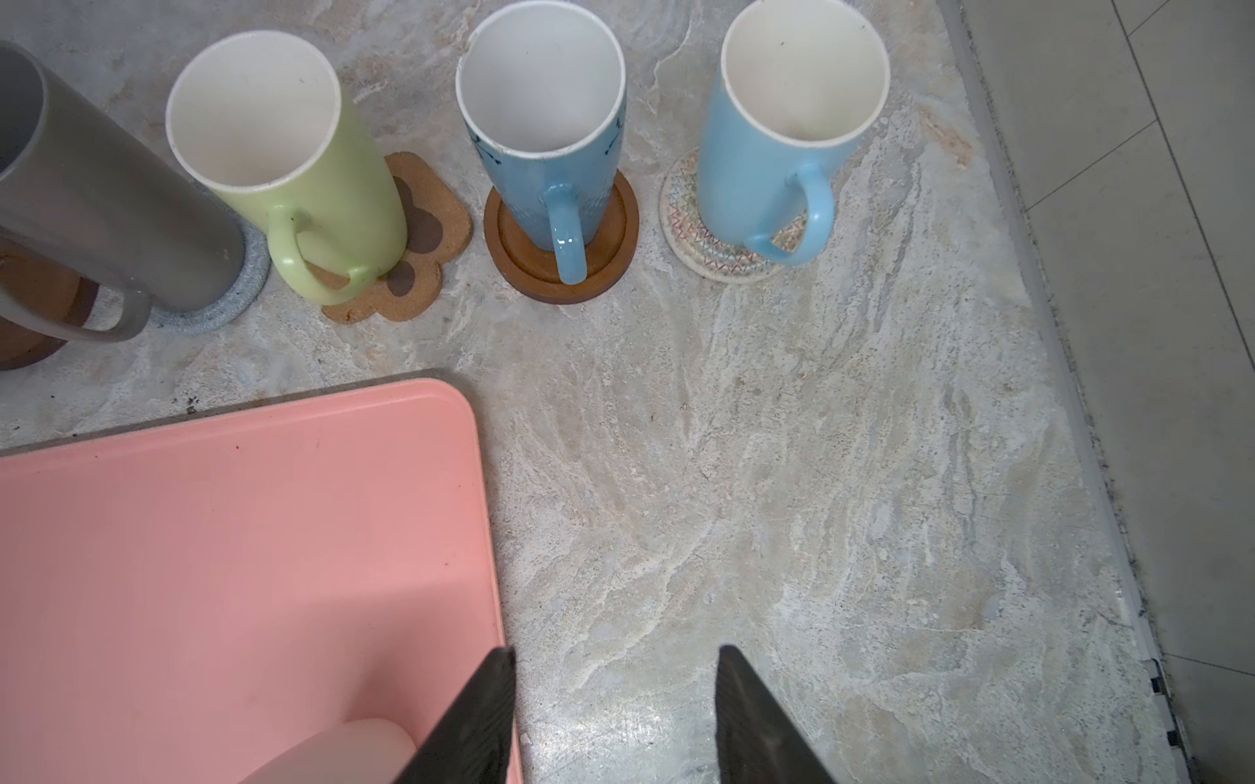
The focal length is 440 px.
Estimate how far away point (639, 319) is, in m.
0.309
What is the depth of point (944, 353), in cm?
30.6
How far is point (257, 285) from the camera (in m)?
0.308
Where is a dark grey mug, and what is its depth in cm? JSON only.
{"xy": [98, 205], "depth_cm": 22.9}
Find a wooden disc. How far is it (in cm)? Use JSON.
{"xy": [525, 265], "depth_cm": 30.7}
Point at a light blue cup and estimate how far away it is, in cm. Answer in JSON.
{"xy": [542, 74], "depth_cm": 24.1}
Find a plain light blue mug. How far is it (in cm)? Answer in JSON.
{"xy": [799, 96], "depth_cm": 25.9}
